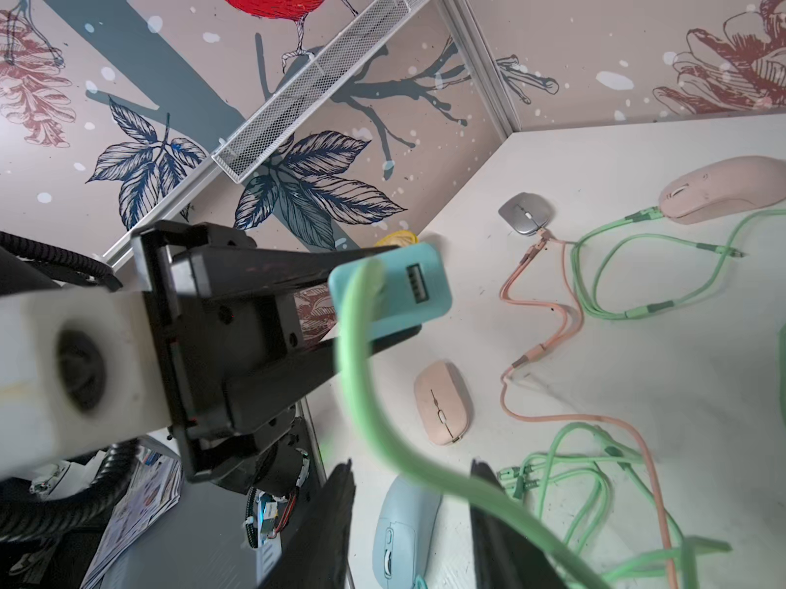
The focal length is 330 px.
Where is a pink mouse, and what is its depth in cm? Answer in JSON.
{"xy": [744, 182], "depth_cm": 33.4}
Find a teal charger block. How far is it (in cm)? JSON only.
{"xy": [414, 299], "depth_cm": 11.5}
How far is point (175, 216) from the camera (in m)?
0.575
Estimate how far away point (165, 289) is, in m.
0.135
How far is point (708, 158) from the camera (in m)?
0.412
